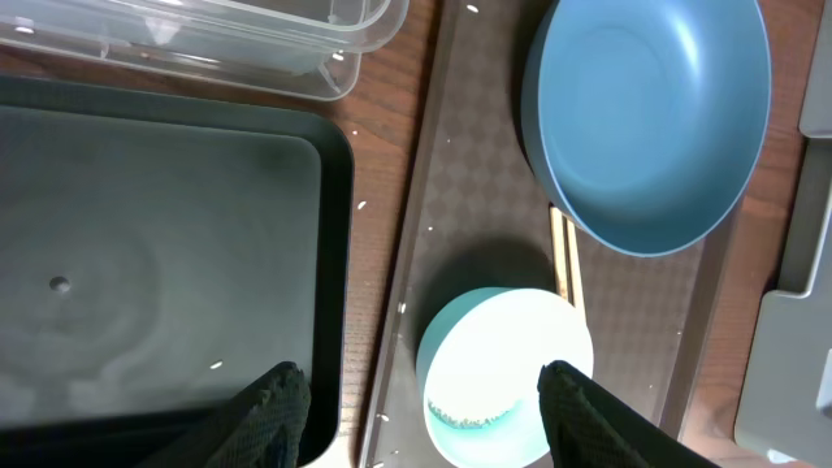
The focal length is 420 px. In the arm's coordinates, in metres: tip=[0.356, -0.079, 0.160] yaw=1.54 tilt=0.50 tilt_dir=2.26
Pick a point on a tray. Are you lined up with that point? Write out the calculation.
Tray: at (174, 195)
Where the gripper would land: (309, 255)
Gap right in the image ≈ -0.068 m
Gap up in the image ≈ 0.036 m
Image right, in the arm's axes = (cos(yaw), sin(yaw)) = (cos(1.54), sin(1.54)) = (0.031, 1.000)
Image up, in the arm's axes = (-sin(yaw), cos(yaw)) = (-1.000, 0.031)
Move = gap right × image right + gap up × image up = -0.068 × (0.031, 1.000) + 0.036 × (-1.000, 0.031) = (-0.038, -0.067) m
Goal = tip + move = (0.356, -0.079) + (-0.038, -0.067) = (0.318, -0.146) m
Distance to move = √((-0.038)² + (-0.067)²) = 0.077 m
Lined up (within 0.02 m)? 0.077 ≥ 0.02, so no
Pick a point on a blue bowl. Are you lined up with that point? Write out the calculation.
Blue bowl: at (648, 77)
Where the gripper would land: (309, 255)
Gap right in the image ≈ 0.251 m
Gap up in the image ≈ 0.126 m
Image right, in the arm's axes = (cos(yaw), sin(yaw)) = (cos(1.54), sin(1.54)) = (0.031, 1.000)
Image up, in the arm's axes = (-sin(yaw), cos(yaw)) = (-1.000, 0.031)
Move = gap right × image right + gap up × image up = 0.251 × (0.031, 1.000) + 0.126 × (-1.000, 0.031) = (-0.118, 0.255) m
Goal = tip + move = (0.356, -0.079) + (-0.118, 0.255) = (0.238, 0.176) m
Distance to move = √((-0.118)² + 0.255²) = 0.281 m
Lined up (within 0.02 m)? 0.281 ≥ 0.02, so no
